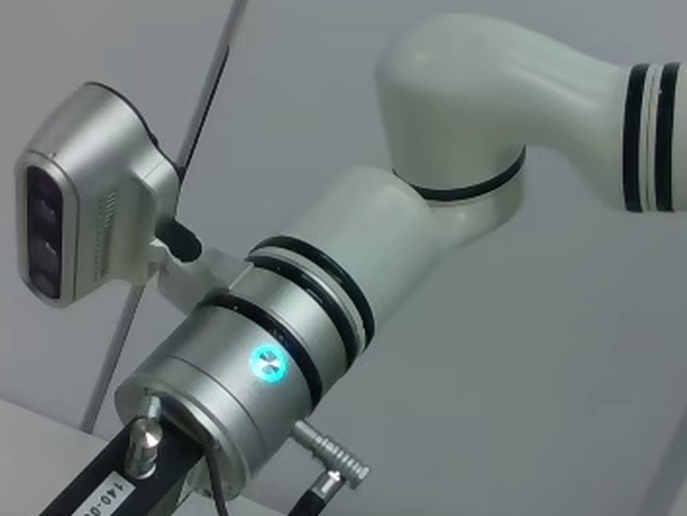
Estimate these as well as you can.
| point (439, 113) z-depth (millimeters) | 480 |
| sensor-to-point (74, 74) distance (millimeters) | 779 |
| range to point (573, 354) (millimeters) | 770 |
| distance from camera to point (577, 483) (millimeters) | 780 |
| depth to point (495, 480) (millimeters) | 786 |
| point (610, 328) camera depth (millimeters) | 765 |
